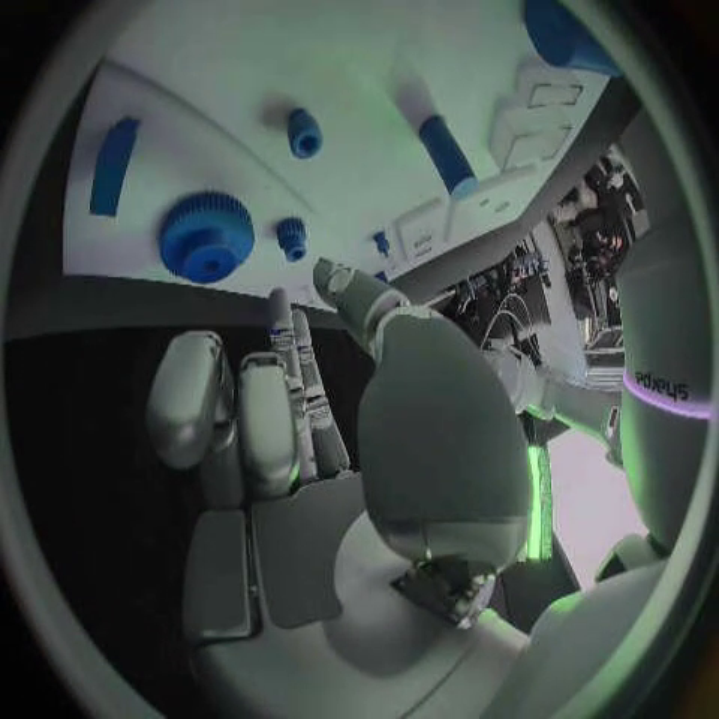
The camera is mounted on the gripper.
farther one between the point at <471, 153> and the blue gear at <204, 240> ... The point at <471, 153>
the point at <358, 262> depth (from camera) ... 0.24 m
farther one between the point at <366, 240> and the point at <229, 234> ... The point at <366, 240>
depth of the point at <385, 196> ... 0.14 m
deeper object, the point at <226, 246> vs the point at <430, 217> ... The point at <430, 217>
